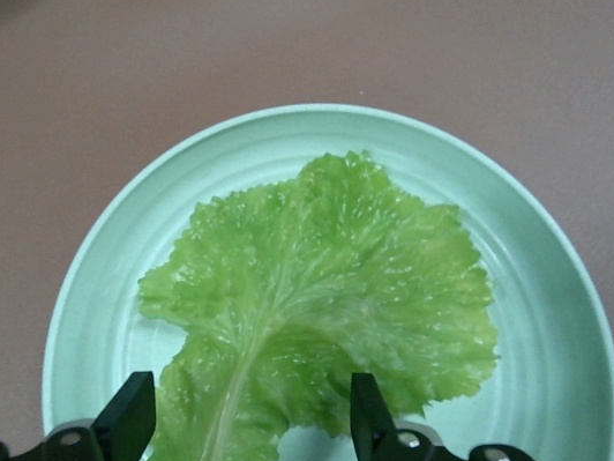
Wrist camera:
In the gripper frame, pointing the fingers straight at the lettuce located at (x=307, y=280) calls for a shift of 2.1 centimetres to the right and 4.6 centimetres up.
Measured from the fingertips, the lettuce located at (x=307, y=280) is 5.1 centimetres away.
